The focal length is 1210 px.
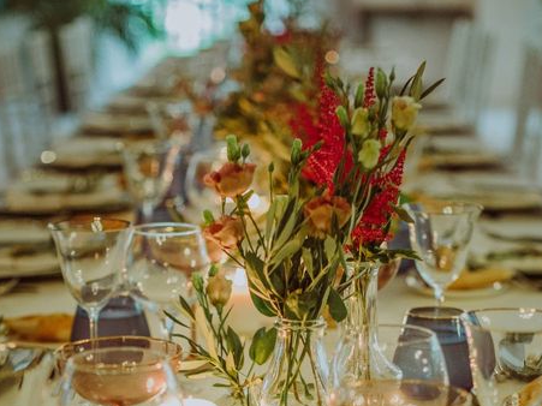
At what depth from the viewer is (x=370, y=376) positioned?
1150 mm

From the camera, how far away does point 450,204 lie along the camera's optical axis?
5.50 feet

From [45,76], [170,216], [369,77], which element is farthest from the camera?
[45,76]

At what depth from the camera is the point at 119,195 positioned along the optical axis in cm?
271

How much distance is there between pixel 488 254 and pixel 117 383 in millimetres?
1262

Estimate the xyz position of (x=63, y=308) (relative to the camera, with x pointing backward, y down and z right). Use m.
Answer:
(-1.88, 0.16, -0.32)

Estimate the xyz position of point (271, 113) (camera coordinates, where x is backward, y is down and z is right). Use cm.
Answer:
(-251, -18, 0)

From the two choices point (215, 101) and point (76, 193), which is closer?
point (76, 193)

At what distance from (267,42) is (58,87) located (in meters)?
6.57

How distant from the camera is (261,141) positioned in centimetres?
223

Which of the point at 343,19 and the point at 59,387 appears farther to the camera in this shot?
the point at 343,19

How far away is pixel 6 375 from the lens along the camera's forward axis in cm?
92

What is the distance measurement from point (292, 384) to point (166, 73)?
14.3 ft

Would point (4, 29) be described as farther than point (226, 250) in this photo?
Yes

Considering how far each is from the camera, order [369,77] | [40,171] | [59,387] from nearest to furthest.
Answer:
[59,387], [369,77], [40,171]

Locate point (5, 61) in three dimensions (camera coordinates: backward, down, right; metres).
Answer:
(-4.80, -0.56, -1.05)

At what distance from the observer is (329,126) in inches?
44.1

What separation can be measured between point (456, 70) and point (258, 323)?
5.84 meters

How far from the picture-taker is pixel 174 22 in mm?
10815

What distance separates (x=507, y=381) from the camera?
105 centimetres

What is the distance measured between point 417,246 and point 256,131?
1.11 m

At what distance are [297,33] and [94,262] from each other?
2146mm

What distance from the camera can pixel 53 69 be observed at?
30.4 feet
